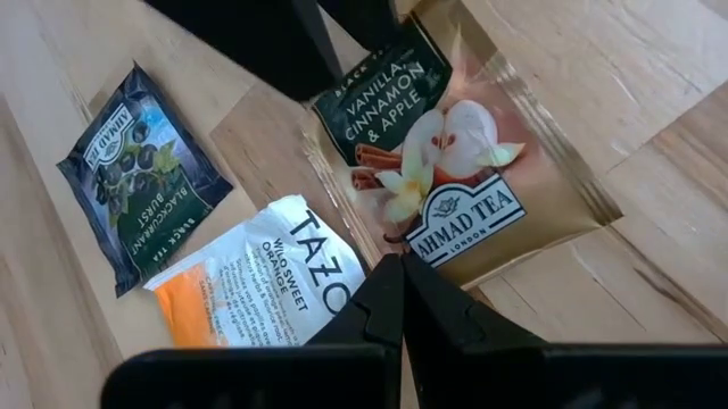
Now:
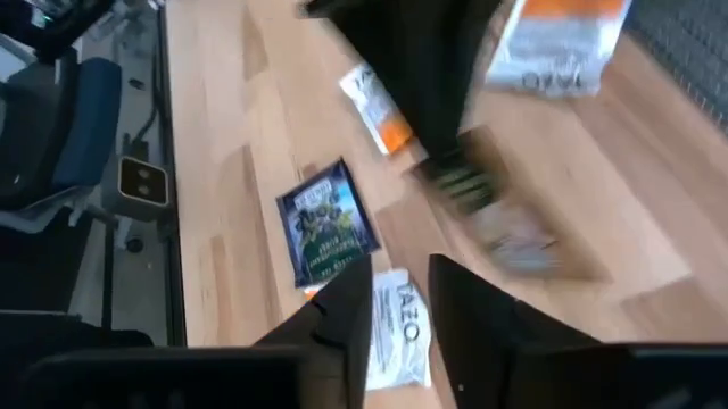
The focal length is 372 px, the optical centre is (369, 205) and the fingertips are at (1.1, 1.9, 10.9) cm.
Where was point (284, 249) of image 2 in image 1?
[92, 239]
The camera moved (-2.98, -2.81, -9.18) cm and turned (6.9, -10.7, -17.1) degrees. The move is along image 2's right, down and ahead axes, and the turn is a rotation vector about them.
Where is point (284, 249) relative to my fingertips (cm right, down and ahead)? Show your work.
In image 1: (92, 239)
Lens distortion: small
Corrected for the turn = (92, 239) rotated by (-6.9, 10.7, 17.1) degrees = (182, 213)
Parallax in x = 182 − 284 = -102 px
Pixels from centre = 182 − 369 = -187 px
Depth = (focal length × move right − pixels from centre × move ahead) ÷ parallax = (372 × (-2.98) − (-187) × (-9.18)) ÷ (-102) = (-1108.56 − 1716.66) ÷ (-102) = -2825.22 ÷ (-102) = 27.7 cm
Right of the camera = (x − centre x) × depth ÷ focal length = (284 − 369) × 27.7 ÷ 372 = -6.3 cm
Down from the camera = (y − centre y) × depth ÷ focal length = (249 − 205) × 27.7 ÷ 372 = 3.3 cm
From the fingertips = (right, down, depth) − fingertips = (-6.3, 3.3, 27.7) − (1.1, 1.9, 10.9) = (-7.4, 1.4, 16.8) cm
Between the fingers? no
